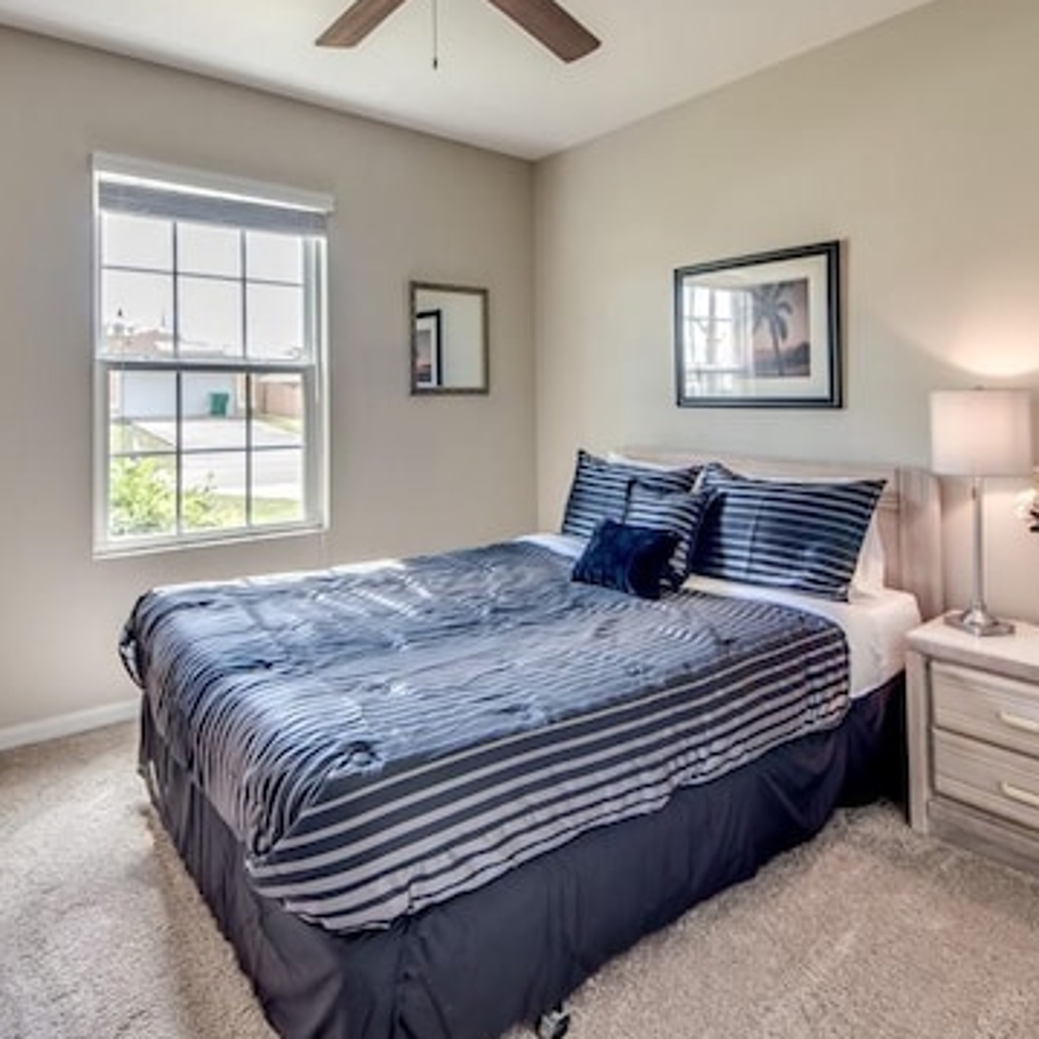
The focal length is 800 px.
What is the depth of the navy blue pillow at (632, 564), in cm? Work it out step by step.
Endpoints: (574, 566), (667, 588)
Actual size ≈ 33.0 cm
Size in pixels = √((667 − 574)² + (588 − 566)²) = 96 px
Depth = focal length × actual size ÷ size in pixels = 800 × 33.0 ÷ 96 = 275.0 cm
